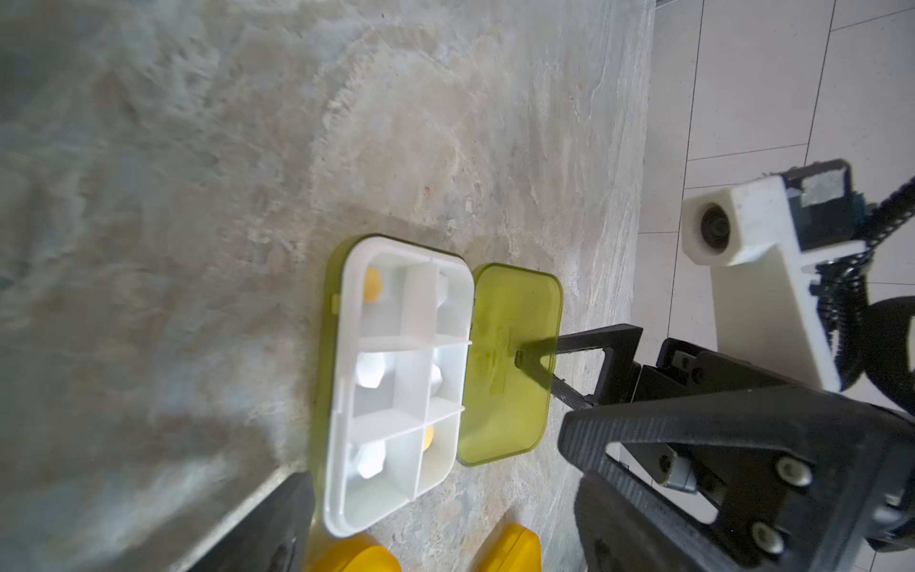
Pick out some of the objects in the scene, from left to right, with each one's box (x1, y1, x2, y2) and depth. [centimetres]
- white pill: [354, 441, 386, 479], 11.8 cm
- white pill: [356, 352, 386, 388], 11.4 cm
- yellow pill: [363, 266, 383, 303], 11.3 cm
- yellow plastic object: [458, 264, 563, 466], 19.2 cm

